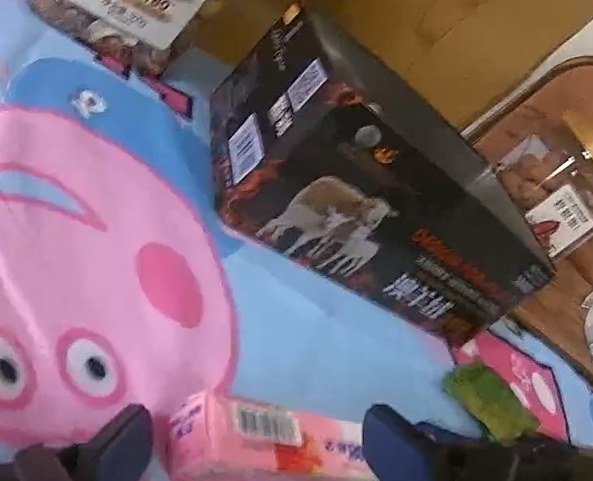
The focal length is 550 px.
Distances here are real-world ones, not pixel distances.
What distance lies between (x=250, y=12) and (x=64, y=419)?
34.7 cm

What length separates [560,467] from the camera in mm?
83

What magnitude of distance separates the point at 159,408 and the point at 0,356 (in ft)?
0.169

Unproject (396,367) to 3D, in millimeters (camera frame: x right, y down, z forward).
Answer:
(51, 64, 272)

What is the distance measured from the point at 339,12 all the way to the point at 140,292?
12.44 inches

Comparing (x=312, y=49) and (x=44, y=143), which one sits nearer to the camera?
(x=44, y=143)

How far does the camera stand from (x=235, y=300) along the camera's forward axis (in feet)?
0.706

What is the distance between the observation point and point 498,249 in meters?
0.285

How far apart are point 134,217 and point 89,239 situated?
0.026 m

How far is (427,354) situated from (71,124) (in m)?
0.224

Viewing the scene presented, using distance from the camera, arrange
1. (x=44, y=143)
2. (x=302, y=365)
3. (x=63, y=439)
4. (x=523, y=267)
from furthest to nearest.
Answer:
1. (x=523, y=267)
2. (x=302, y=365)
3. (x=44, y=143)
4. (x=63, y=439)

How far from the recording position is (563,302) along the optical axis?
25.39 inches

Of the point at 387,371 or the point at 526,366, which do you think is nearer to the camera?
the point at 387,371

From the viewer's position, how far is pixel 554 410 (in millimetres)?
416

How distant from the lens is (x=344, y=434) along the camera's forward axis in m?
0.182

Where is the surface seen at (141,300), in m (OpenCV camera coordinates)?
(-0.052, 0.020, 0.180)

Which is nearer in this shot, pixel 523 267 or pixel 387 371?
pixel 387 371

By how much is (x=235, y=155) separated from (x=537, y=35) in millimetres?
335

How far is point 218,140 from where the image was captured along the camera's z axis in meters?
0.277

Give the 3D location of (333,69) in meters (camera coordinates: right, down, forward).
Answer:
(0.016, -0.070, 0.219)

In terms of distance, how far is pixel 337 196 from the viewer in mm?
243

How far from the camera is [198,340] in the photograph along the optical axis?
0.188 m

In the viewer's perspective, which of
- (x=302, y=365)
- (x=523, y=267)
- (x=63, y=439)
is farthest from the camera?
(x=523, y=267)
